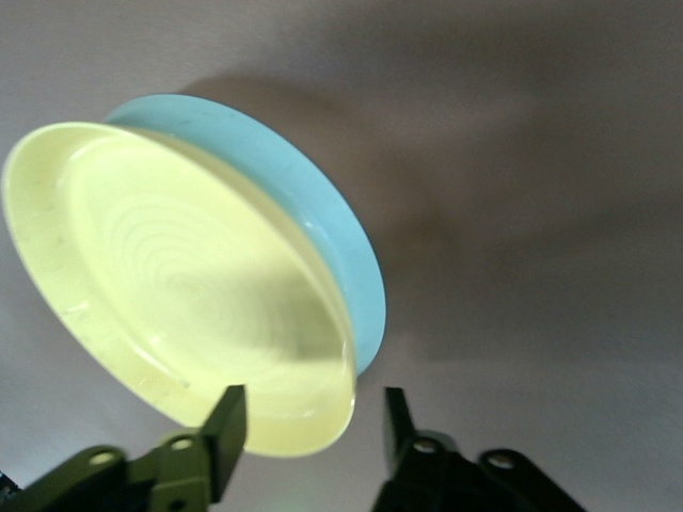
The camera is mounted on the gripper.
Prompt: What 3D move, in the hand's own frame, puts the fingertips on the yellow plate @ <174, 269>, in centimeters? Format: JSON Count right and up and forward as positive.
Response: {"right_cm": -7, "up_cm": 5, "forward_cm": 5}

